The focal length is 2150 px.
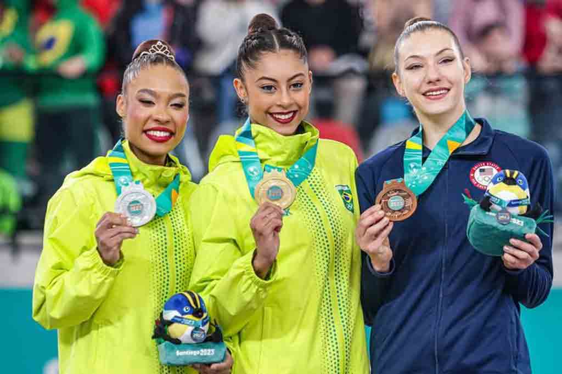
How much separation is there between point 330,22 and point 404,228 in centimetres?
758

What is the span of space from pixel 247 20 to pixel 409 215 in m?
8.53

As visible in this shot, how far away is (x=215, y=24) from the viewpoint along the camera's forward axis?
15391 mm

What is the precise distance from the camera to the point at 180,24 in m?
15.3

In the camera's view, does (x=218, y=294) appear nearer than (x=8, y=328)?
Yes

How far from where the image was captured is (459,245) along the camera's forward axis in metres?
7.29

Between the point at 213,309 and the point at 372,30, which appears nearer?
the point at 213,309

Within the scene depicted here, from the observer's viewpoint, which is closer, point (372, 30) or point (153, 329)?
point (153, 329)

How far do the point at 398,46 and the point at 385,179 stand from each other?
1.88 feet

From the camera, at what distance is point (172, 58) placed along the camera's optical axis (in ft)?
26.0

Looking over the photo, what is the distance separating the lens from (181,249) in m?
7.57

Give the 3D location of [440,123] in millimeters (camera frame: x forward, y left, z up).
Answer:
(7660, -569, 226)

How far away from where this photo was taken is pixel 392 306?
7418 millimetres

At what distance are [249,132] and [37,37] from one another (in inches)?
307

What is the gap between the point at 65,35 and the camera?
1503 cm

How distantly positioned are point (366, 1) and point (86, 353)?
28.2ft

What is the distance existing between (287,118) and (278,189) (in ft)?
1.66

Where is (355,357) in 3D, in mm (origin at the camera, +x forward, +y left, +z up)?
(7480, -261, -596)

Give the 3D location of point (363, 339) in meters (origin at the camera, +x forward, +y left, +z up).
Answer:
(7.60, -0.29, -0.54)

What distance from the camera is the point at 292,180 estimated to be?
7.54 meters

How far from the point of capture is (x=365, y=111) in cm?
1402
